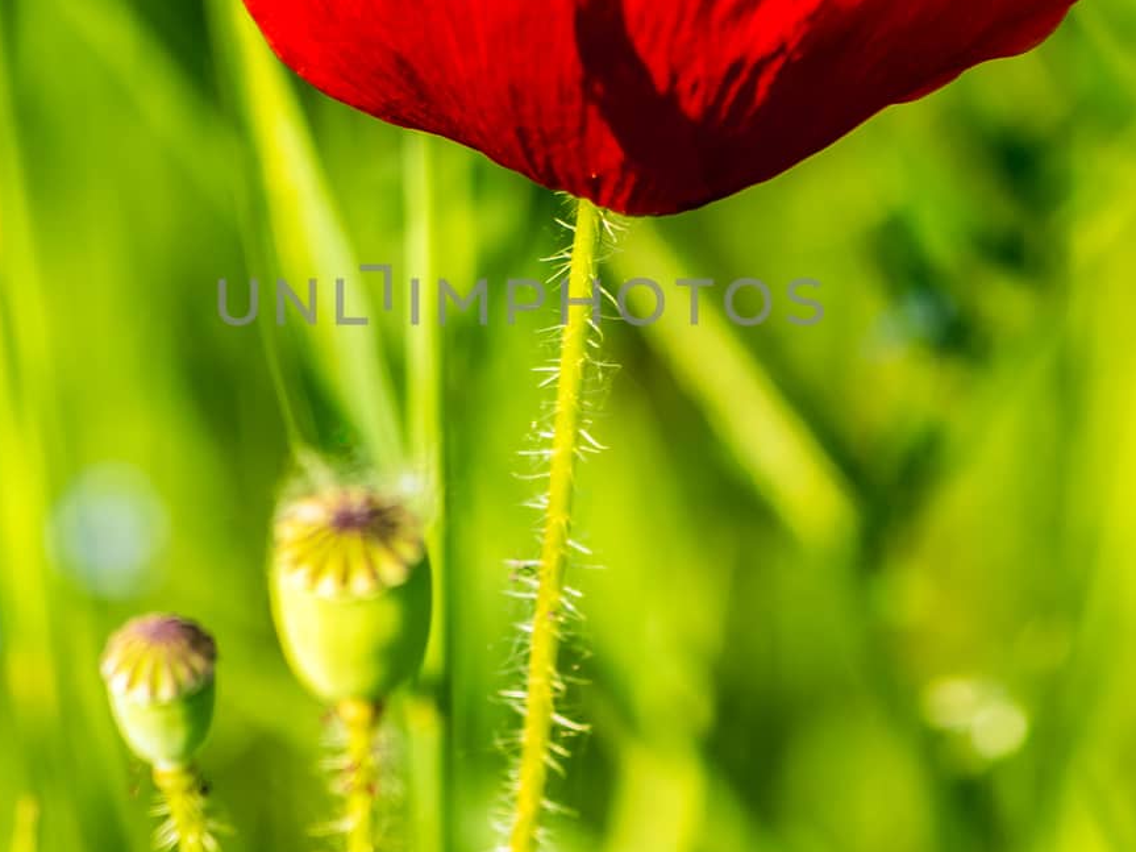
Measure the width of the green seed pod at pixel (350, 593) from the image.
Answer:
Roughly 1.1 cm
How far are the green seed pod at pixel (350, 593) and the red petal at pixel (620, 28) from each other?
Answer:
Roughly 4.1 cm
